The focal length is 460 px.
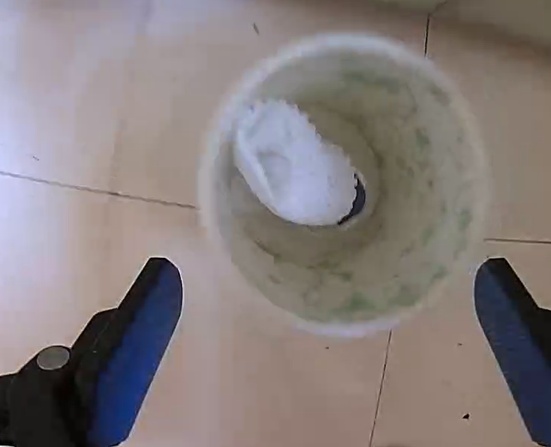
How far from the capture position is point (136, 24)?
0.380m

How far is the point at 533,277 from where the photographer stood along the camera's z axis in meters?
0.461

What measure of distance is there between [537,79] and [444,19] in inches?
5.16

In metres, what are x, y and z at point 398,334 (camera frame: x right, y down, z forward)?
(0.125, 0.118, 0.460)

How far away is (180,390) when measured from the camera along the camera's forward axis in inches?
17.54

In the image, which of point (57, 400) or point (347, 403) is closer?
point (57, 400)

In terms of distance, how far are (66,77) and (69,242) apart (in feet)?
0.503

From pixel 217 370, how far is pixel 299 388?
8.5cm

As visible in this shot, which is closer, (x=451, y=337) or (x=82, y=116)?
(x=82, y=116)

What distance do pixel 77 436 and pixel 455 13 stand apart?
1.391 feet

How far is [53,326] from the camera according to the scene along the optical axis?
424mm

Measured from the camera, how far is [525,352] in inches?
3.07

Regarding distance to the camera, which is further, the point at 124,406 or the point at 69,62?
the point at 69,62

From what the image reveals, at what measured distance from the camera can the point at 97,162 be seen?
15.65 inches

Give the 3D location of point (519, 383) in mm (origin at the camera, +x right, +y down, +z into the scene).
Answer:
(47, 34, 79)

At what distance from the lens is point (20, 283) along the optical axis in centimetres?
41.4

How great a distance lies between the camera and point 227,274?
43.2 centimetres
